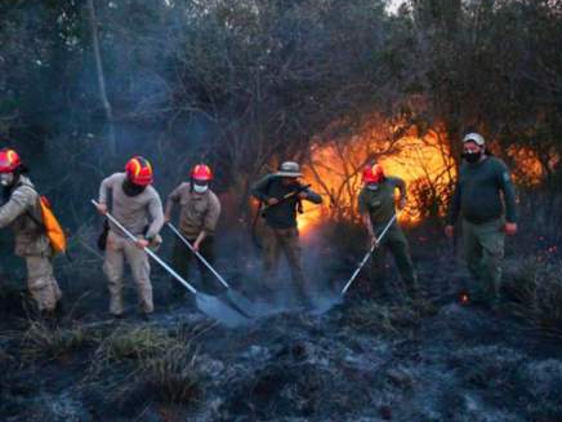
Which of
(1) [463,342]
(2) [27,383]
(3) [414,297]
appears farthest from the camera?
(3) [414,297]

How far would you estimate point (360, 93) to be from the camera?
35.7 ft

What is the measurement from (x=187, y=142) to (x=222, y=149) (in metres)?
0.60

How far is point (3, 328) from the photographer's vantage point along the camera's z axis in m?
6.83

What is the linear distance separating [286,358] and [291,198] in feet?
8.56

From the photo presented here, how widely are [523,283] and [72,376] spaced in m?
5.00

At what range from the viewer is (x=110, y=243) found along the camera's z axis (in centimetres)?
727

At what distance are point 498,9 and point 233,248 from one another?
5245 mm

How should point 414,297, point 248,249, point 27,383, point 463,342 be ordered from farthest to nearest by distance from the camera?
point 248,249
point 414,297
point 463,342
point 27,383

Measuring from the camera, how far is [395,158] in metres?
12.6

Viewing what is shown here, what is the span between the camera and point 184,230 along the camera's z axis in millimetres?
8187

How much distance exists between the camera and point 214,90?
1042 cm

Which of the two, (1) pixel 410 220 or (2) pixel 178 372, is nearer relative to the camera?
(2) pixel 178 372

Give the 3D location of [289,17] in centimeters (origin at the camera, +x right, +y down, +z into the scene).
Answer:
(12, -289, 1011)

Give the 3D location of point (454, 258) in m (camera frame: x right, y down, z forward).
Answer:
(2.58, 0.71, 10.12)

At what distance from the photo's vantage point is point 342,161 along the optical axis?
1246cm

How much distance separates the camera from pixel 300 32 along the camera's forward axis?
10.3m

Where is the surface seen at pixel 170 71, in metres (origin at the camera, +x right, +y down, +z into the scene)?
(-1.72, -2.17, 10.59)

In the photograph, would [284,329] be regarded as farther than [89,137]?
No

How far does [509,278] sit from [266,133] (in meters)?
4.45

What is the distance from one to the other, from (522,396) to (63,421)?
11.5 feet

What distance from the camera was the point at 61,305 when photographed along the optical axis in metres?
7.38

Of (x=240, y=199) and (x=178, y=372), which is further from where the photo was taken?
(x=240, y=199)
